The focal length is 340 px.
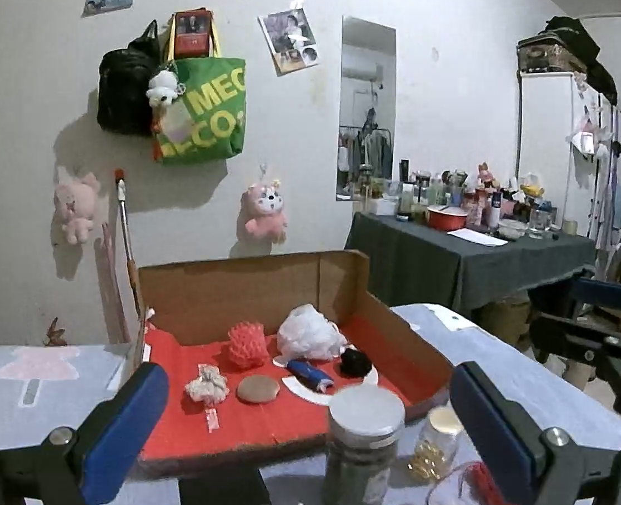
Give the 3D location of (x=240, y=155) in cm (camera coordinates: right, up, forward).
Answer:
(-27.6, 38.6, 129.9)

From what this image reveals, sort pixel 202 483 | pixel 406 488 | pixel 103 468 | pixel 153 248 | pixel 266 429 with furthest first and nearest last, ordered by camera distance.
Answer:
pixel 153 248, pixel 266 429, pixel 406 488, pixel 202 483, pixel 103 468

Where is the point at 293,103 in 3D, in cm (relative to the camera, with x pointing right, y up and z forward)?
(-6.9, 61.9, 131.4)

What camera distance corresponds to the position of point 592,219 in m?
1.648

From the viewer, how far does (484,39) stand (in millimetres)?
1556

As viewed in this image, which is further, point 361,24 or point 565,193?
point 565,193

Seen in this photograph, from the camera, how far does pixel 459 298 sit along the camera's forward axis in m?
0.976

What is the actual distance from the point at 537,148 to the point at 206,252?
198.2 cm

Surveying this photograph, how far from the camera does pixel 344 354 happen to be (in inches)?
18.02

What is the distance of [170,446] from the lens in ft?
0.964

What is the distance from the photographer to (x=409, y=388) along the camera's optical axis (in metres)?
0.411

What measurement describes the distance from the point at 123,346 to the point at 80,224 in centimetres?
81.2

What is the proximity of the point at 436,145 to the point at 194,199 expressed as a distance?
1.209 meters

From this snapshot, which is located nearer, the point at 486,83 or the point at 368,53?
the point at 368,53

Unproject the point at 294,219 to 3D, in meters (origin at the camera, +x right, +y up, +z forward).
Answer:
(-0.070, 0.143, 1.459)

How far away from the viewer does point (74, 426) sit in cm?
29.6

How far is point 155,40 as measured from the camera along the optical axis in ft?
3.266

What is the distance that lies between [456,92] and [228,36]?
3.933ft

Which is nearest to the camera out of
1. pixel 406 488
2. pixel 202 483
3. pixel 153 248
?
pixel 202 483

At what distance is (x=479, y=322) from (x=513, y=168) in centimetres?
107.7

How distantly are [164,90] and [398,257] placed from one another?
3.278ft

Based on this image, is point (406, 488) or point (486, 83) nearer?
point (406, 488)

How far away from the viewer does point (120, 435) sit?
7.0cm
